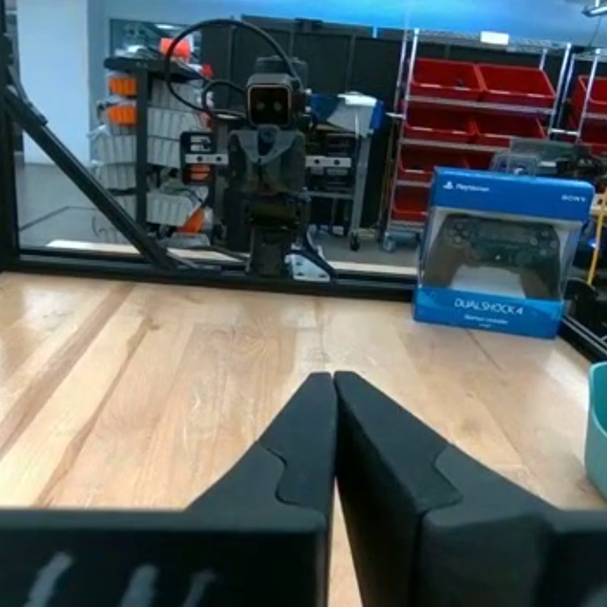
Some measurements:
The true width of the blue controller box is 17 cm.
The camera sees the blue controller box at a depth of 63 cm.
